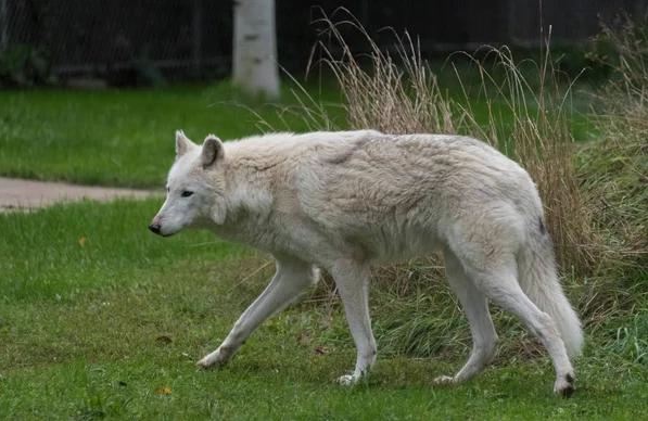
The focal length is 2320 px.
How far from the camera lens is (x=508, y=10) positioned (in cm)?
4231

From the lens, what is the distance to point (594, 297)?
14.4 m

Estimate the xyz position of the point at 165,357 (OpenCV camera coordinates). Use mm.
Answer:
(-959, 890, 14015)

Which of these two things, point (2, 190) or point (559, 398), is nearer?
point (559, 398)

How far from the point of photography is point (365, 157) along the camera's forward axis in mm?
13008

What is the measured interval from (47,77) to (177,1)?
3809 millimetres

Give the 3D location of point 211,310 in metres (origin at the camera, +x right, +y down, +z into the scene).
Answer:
(-0.81, 0.72, 16.55)

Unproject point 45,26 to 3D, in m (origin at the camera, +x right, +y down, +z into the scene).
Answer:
(-4.58, -3.02, 38.06)

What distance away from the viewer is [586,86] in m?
32.3

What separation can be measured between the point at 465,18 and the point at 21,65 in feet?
32.5

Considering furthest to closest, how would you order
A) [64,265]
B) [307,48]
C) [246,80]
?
[307,48] > [246,80] > [64,265]

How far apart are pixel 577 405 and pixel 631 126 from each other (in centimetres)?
615

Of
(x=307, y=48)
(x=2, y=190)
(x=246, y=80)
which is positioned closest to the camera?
(x=2, y=190)

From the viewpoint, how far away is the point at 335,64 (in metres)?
17.0

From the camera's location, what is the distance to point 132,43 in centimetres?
4037

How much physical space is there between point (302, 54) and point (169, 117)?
1047 centimetres

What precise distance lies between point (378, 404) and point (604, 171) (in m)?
5.93

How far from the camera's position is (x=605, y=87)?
18.6 metres

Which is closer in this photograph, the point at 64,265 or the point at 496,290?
the point at 496,290

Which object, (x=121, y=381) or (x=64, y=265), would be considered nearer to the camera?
(x=121, y=381)

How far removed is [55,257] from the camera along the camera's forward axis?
19046 millimetres

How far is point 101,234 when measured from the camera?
2047 cm

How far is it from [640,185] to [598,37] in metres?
2.08
